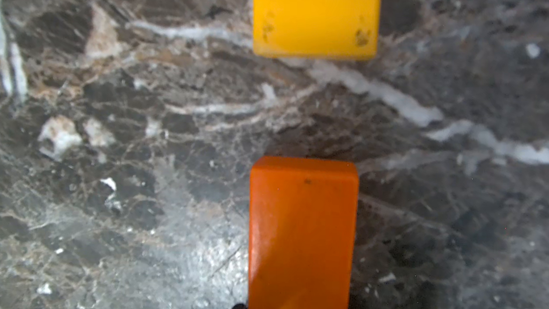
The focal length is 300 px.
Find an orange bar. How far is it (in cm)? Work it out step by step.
Position in the image: (304, 193)
Opposite edges: (249, 278), (349, 280)
Size in pixels = sqrt((349 - 249)**2 + (280 - 278)**2) = 100 px
Actual size ~ 2.8 cm
Depth = focal length * actual size / size in pixels = 300 * 2.8 / 100 = 8.4 cm
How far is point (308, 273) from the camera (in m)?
0.080
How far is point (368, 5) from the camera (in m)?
0.065
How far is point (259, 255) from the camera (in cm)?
8.1
